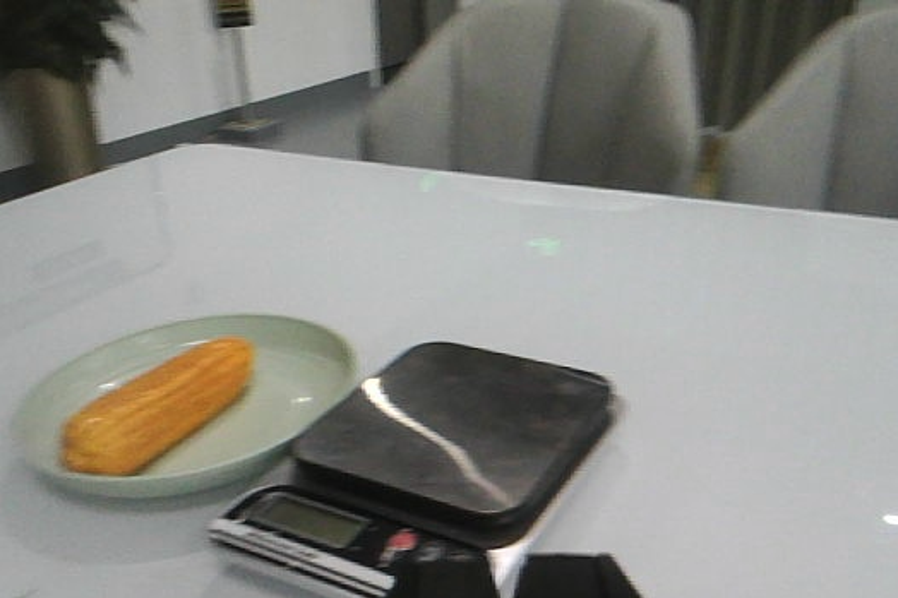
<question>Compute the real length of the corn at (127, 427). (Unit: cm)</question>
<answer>About 13.2 centimetres.</answer>
